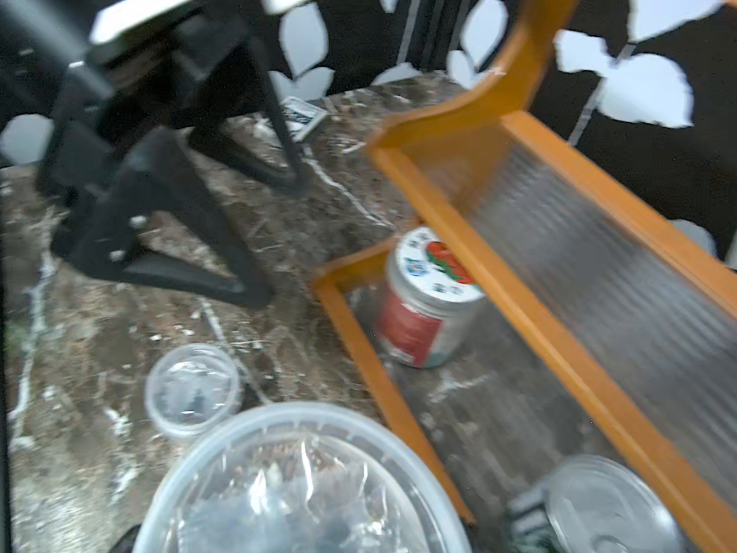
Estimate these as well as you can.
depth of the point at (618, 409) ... 21.4 centimetres.
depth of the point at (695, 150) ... 53.3 centimetres.
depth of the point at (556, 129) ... 66.2 centimetres.
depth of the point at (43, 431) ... 28.9 centimetres.
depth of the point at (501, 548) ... 31.0 centimetres.
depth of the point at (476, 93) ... 34.1 centimetres.
